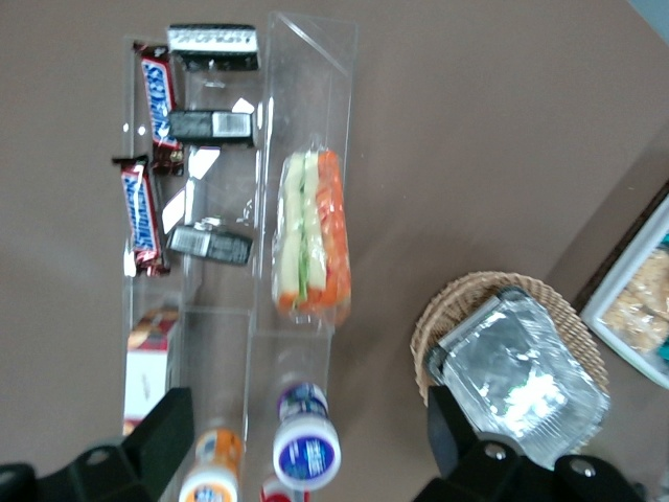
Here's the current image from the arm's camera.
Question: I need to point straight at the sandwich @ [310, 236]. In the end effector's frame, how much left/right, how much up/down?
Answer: 1.2 centimeters to the left, 4.5 centimeters up

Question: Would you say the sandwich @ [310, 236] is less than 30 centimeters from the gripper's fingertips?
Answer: yes

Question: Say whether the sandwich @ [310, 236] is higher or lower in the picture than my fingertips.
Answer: higher

